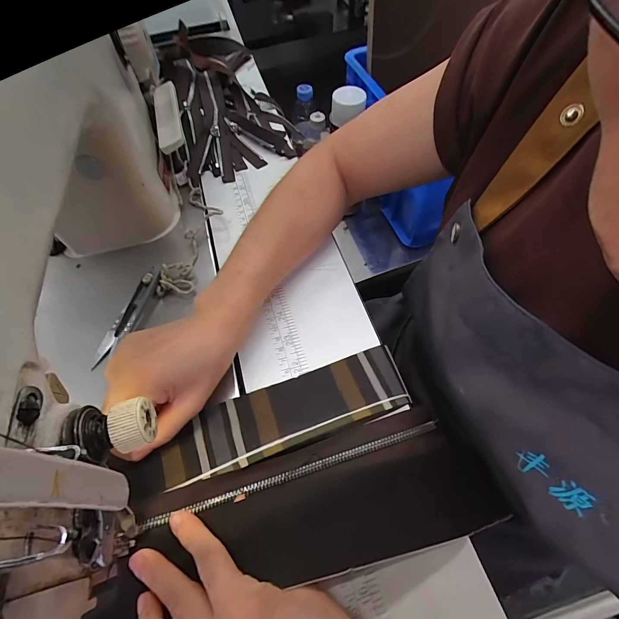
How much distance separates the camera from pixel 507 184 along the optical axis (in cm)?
21.3

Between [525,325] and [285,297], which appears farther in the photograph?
[285,297]

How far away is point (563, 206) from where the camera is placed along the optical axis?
18.4 cm

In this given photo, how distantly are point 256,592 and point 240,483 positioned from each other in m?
0.069

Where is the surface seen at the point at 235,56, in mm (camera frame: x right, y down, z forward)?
(-118, -402, 529)

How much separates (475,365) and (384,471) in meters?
0.093

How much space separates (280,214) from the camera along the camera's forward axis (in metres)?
0.293

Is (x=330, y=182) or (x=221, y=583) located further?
(x=330, y=182)

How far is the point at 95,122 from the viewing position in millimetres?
258

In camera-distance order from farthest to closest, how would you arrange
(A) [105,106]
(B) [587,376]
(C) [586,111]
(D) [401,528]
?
1. (A) [105,106]
2. (D) [401,528]
3. (C) [586,111]
4. (B) [587,376]

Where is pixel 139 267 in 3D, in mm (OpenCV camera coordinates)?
(-184, -45, 360)

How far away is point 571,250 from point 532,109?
8.8 cm

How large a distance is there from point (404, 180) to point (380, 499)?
260mm

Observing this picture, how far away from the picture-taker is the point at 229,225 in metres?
0.355

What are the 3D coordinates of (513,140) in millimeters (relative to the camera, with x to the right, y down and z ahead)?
(130, -107, 211)

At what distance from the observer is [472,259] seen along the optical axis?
0.210 m

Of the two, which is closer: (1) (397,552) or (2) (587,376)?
(2) (587,376)

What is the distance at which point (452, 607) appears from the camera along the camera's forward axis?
0.198 m

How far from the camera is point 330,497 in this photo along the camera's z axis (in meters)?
0.215

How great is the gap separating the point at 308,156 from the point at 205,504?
0.987 ft

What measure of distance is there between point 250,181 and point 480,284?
297 mm

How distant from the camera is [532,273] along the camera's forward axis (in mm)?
196

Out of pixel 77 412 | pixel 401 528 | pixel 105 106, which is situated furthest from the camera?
pixel 105 106
